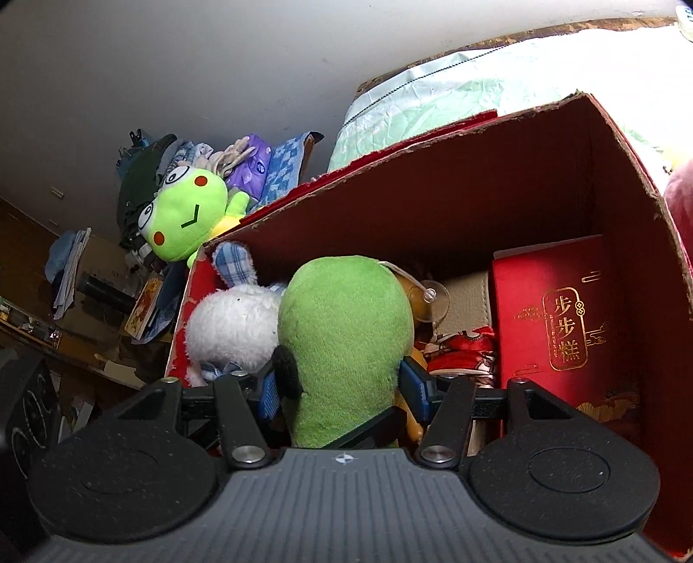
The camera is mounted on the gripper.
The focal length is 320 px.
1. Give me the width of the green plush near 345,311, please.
5.0 cm
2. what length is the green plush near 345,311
7.3 cm
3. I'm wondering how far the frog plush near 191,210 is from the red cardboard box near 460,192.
35.2 cm
